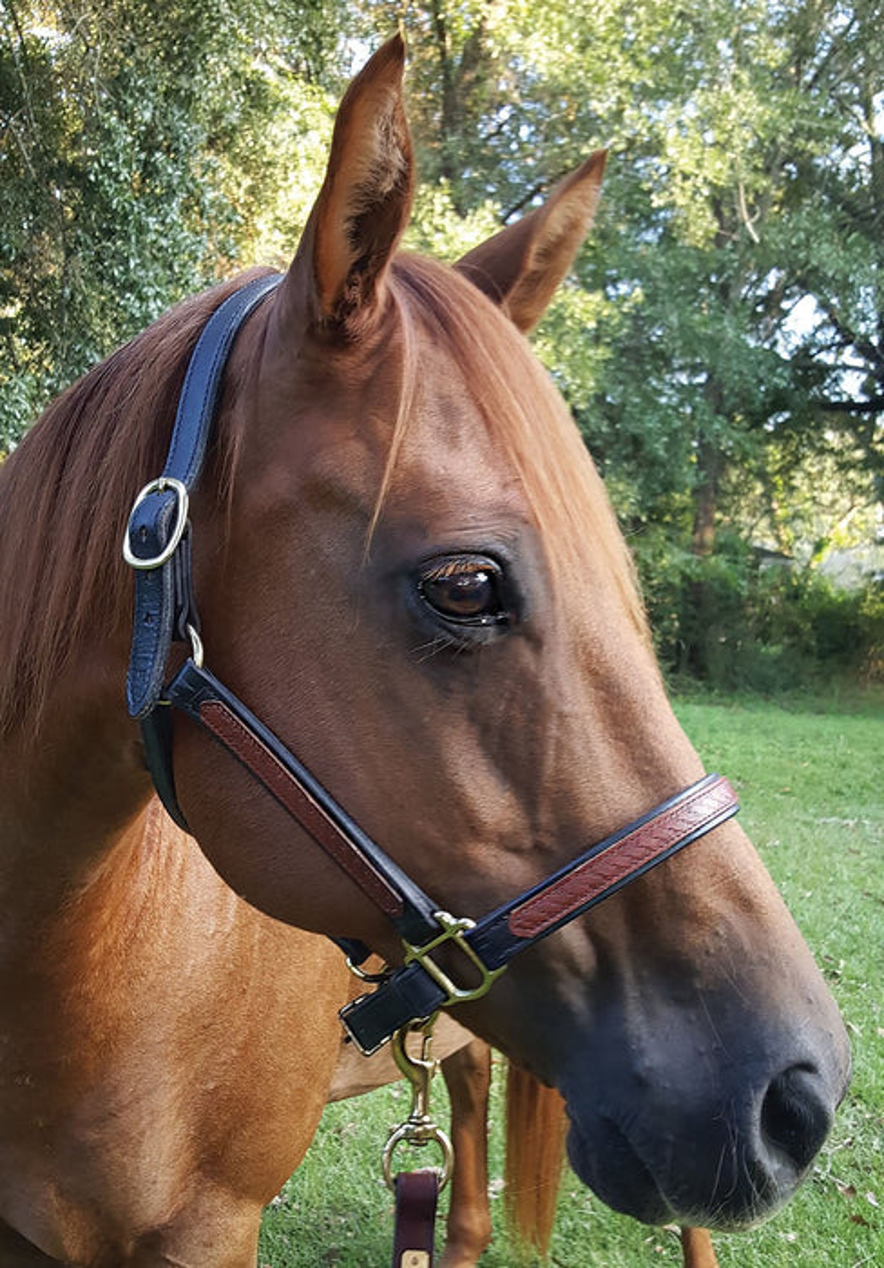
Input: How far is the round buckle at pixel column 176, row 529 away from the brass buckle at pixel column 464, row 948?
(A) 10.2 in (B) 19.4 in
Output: (A)
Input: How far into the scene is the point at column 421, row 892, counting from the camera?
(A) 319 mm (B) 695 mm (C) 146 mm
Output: (B)
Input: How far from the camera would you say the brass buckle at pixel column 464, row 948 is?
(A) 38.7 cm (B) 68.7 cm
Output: (B)
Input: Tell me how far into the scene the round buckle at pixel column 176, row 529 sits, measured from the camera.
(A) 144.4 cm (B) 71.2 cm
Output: (B)
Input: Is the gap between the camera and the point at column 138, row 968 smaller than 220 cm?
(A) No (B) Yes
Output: (B)
